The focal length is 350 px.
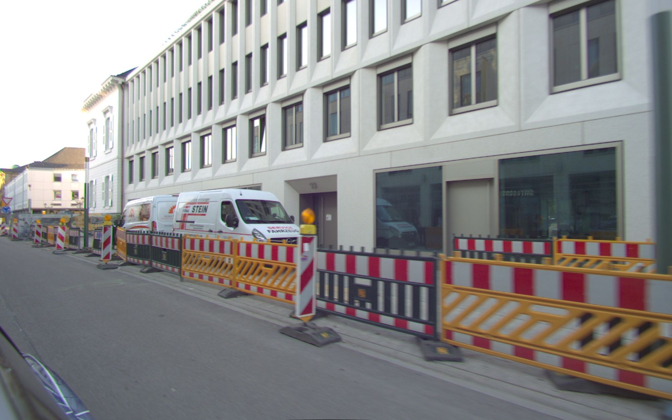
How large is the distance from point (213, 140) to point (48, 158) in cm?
7959

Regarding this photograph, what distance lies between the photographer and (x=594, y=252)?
22.3 ft

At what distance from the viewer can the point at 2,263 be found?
483 inches

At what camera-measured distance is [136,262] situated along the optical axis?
1040 cm

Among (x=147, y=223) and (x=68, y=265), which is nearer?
(x=68, y=265)

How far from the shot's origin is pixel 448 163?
9.88 metres

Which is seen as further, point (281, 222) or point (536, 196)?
point (281, 222)

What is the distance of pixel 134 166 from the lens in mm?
28226

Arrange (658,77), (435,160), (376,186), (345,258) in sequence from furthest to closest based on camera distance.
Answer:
(345,258) → (376,186) → (435,160) → (658,77)

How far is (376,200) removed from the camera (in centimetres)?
1163

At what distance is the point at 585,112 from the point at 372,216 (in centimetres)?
626

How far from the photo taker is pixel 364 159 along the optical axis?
1196cm

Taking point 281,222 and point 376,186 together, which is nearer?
point 281,222

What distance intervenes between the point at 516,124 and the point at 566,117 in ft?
3.39

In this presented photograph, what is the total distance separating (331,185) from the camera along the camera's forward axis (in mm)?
13431

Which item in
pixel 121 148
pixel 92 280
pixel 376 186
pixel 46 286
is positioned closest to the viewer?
pixel 46 286

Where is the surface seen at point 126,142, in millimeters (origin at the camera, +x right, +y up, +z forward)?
(-17607, 5524, 30140)

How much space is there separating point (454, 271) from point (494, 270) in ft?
3.67

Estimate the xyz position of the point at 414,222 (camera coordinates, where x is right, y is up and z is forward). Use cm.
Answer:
(255, -40, 1063)

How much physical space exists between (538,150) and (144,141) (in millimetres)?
27454

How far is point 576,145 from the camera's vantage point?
7.93 meters

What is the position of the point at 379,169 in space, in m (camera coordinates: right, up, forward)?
(1.62, 1.25, 11.52)

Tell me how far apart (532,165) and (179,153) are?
20.7 m
